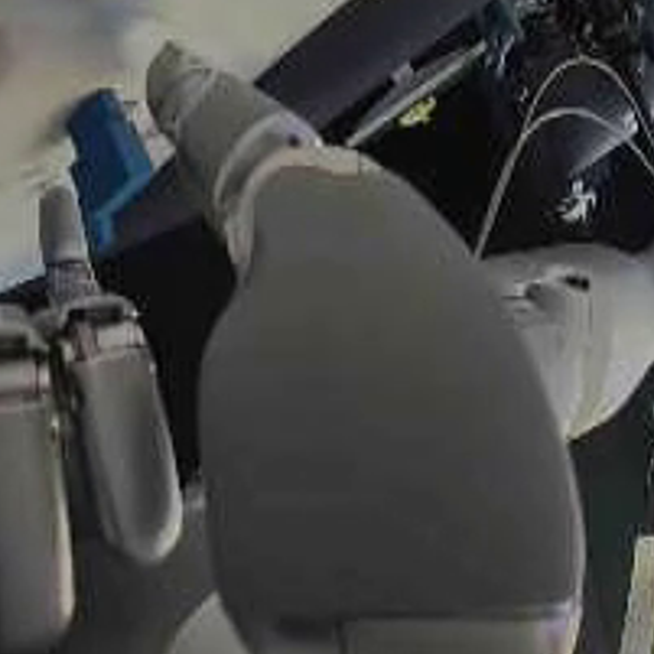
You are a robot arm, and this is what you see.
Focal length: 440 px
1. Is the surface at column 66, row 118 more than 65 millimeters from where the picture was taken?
Yes.
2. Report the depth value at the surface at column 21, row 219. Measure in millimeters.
Close to 169 millimeters.
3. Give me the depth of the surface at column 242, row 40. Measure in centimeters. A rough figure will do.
It's roughly 16 centimeters from the lens.
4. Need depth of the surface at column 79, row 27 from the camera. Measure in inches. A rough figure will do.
Its depth is about 3 inches.
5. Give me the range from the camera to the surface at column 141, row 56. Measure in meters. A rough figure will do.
Roughly 0.11 meters.
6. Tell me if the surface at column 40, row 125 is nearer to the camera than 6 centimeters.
No.
